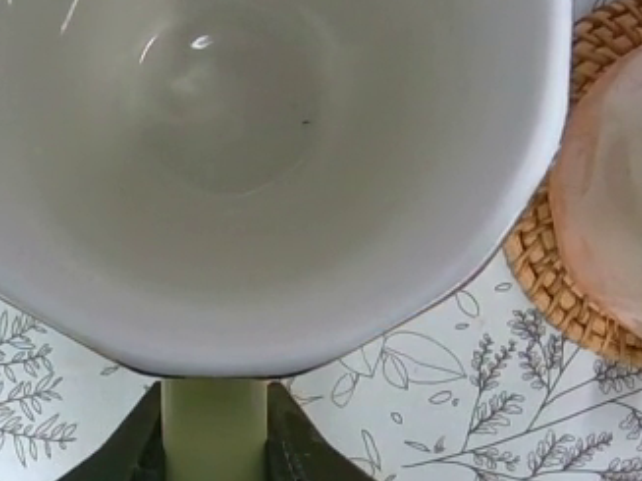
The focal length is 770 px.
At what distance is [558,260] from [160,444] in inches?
5.88

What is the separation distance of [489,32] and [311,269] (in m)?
0.038

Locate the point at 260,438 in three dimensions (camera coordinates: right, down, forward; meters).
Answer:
(-0.010, 0.031, 0.118)

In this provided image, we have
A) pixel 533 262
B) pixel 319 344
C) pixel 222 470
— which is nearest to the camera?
pixel 319 344

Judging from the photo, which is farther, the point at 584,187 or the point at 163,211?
the point at 584,187

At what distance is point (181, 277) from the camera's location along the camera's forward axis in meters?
0.102

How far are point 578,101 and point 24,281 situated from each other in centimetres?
17.4

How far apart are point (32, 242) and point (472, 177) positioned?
0.056 metres

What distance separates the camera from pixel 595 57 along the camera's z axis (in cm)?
22.4

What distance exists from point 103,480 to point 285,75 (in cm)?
7.3

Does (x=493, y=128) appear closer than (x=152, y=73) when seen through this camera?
Yes

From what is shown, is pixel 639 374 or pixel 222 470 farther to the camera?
pixel 639 374

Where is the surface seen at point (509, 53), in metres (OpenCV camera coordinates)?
(0.023, -0.023, 0.102)

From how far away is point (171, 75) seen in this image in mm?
131

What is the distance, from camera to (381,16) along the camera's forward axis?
0.118 meters

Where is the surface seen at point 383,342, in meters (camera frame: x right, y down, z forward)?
(0.018, 0.030, 0.225)

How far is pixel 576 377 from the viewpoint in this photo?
23.4 centimetres

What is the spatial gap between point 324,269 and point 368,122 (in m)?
0.030

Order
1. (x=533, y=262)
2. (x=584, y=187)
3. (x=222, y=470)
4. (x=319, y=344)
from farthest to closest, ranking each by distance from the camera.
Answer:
(x=533, y=262) > (x=584, y=187) > (x=222, y=470) > (x=319, y=344)

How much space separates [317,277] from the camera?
10.0cm

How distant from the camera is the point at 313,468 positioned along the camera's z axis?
98 millimetres

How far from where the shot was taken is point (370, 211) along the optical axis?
0.356ft

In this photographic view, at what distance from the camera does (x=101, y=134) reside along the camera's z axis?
12.2cm
